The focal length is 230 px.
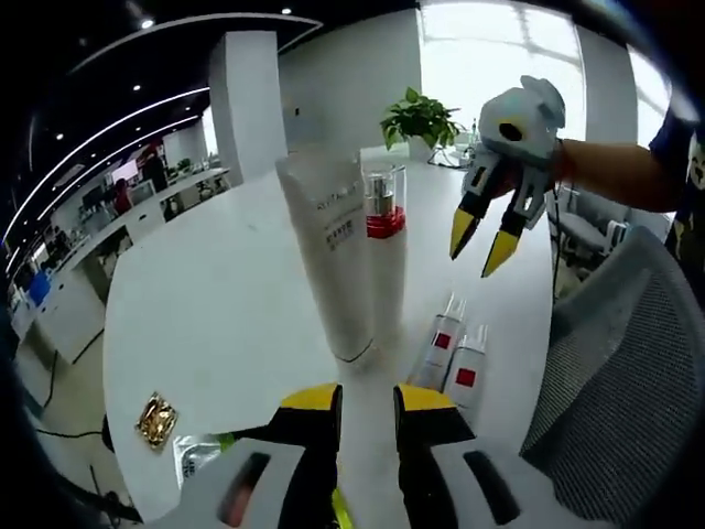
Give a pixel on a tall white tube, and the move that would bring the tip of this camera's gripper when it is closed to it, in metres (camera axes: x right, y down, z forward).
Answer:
(327, 255), offset (-0.016, -0.063, -0.004)

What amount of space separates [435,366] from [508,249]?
0.123m

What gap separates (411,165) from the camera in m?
0.897

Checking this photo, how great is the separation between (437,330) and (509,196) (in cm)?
62.2

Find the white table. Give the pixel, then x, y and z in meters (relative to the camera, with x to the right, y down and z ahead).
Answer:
(208, 320), at (-0.217, 0.058, 0.271)

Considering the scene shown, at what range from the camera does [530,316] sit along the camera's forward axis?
0.235m

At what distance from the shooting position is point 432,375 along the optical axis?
171mm

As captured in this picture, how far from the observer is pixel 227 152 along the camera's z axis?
7.097ft

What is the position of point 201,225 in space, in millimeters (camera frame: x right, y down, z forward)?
(-499, -163, 575)

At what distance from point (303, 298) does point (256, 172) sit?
8.946 feet

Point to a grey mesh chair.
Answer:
[622,364]

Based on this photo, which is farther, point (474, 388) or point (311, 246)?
point (474, 388)

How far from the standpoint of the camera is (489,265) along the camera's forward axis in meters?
0.193

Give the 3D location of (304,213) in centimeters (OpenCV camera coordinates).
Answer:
(-2.7, -3.0, 10.2)

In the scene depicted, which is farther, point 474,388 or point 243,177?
point 243,177

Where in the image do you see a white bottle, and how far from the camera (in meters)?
(384, 220), 0.161 meters

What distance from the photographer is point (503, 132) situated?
147 millimetres

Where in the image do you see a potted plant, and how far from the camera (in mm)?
[419,116], 855 mm

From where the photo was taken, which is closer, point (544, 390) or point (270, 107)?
point (544, 390)

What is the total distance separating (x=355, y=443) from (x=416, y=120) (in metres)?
1.148

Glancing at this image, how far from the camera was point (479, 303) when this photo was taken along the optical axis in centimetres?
26.4

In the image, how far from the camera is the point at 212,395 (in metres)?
0.184
